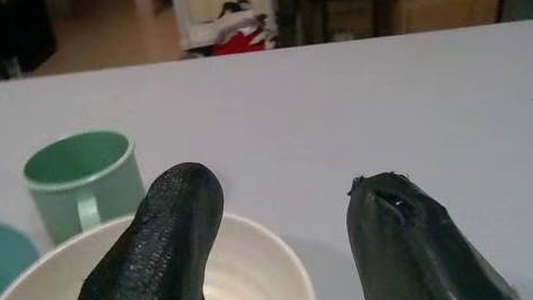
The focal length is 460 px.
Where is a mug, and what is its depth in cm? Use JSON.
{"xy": [95, 194], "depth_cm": 30.5}
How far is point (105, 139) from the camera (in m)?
0.362
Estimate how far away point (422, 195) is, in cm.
7.9
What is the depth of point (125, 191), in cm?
32.9
